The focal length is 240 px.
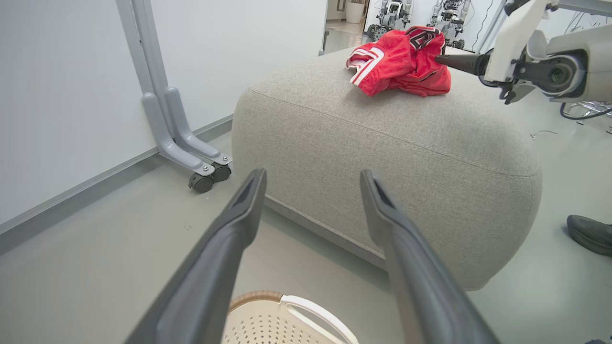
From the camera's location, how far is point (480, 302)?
18.92 inches

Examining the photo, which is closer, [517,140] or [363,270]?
[517,140]

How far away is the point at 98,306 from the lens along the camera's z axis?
1.341 ft

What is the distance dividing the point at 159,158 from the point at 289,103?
0.576 metres

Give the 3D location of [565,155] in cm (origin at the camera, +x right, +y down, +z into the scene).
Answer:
(126.6, -3.7, 108.2)

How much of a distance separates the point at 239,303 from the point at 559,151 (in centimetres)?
159.0

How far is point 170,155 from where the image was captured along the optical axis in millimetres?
673

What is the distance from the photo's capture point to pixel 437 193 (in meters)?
0.326

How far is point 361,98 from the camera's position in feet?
1.300

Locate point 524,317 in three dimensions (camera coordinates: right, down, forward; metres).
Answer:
(0.455, 0.321, 0.458)

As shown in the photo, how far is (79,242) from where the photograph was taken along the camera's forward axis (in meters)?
0.502

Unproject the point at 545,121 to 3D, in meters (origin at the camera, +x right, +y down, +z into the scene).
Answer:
(1.506, -0.269, 1.413)

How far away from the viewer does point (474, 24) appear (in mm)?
3158

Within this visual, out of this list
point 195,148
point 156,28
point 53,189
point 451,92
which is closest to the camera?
point 451,92

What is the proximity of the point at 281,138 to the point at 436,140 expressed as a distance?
0.807ft

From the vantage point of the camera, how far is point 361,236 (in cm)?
42.8

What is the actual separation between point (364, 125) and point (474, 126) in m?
0.165

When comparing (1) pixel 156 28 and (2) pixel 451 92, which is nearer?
(2) pixel 451 92

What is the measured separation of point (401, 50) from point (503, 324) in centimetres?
56.5

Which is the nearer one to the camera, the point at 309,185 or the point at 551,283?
the point at 309,185

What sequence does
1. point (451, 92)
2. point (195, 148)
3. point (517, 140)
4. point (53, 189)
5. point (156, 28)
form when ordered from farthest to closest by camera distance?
1. point (195, 148)
2. point (156, 28)
3. point (53, 189)
4. point (451, 92)
5. point (517, 140)

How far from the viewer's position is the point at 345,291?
0.483 meters

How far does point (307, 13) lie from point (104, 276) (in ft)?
4.070
